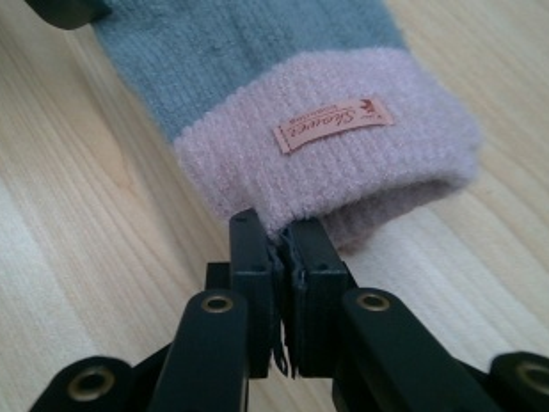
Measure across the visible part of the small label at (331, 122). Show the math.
Real size ≈ 3.3 cm
Endpoints: (277, 138), (384, 107)
Size in the image = sqrt((384 - 277)^2 + (138 - 107)^2) = 111 px
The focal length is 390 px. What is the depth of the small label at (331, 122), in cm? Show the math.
Depth = focal length * real size / size in the image = 390 * 3.3 / 111 = 11.6 cm
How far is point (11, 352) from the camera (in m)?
0.127
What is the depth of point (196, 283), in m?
0.136
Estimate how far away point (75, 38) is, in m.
0.162
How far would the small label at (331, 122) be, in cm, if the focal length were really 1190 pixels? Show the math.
Depth = focal length * real size / size in the image = 1190 * 3.3 / 111 = 35.4 cm
